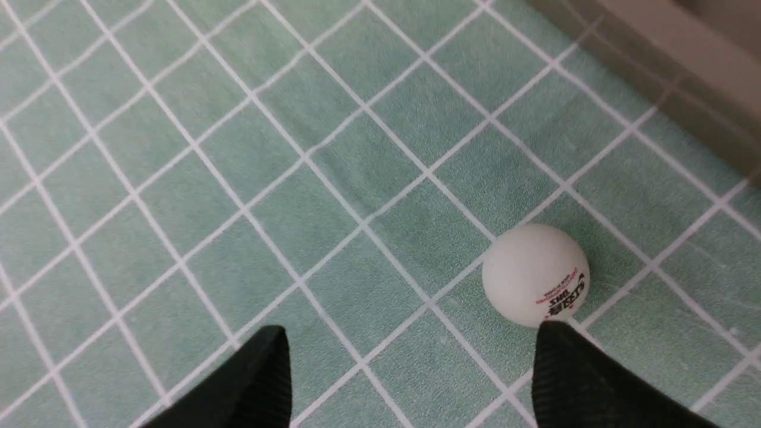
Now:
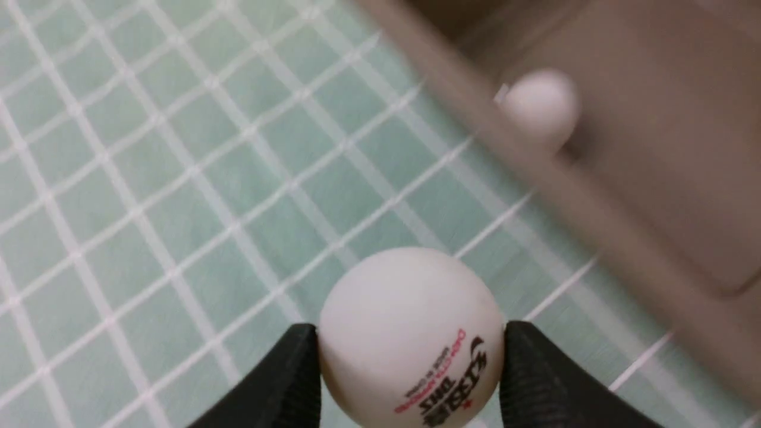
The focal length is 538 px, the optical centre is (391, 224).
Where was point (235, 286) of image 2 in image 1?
[259, 154]
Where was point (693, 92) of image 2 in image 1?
out of view
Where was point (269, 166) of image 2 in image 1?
[283, 31]
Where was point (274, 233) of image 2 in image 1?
[294, 99]
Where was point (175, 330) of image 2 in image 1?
[202, 200]
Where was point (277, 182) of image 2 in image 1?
[293, 46]
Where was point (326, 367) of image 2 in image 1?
on the gripper
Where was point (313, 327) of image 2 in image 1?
on the gripper
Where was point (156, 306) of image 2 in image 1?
[181, 178]
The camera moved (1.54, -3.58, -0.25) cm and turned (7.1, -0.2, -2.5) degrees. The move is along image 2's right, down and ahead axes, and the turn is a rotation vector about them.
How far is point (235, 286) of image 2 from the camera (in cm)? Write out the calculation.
Same point in image 1: (259, 154)
Lens distortion: small
Corrected for the turn = (259, 154) rotated by (-7.1, 0.2, 2.5) degrees = (264, 215)
Shift in y = 215 − 286 = -71 px
Pixels from centre = 215 − 224 = -9 px
Depth = (focal length × move down − pixels from centre × move ahead) / shift = (538 × (-3.58) − (-9) × (-0.25)) / (-71) = (-1926.04 − 2.25) / (-71) = -1928.29 / (-71) = 27.2 cm
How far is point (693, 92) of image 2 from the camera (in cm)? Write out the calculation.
Same point in image 1: out of view, so can't triangulate
Estimated depth ≈ 25.8 cm
